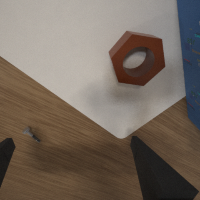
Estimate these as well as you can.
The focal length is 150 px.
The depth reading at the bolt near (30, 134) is 6.8 inches.
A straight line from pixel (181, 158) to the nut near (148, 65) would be 6.4 inches long.
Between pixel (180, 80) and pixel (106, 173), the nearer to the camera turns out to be pixel (180, 80).
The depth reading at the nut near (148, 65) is 5.0 inches.
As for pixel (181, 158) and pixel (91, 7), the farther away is pixel (181, 158).
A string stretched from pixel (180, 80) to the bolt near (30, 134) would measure 7.0 inches.
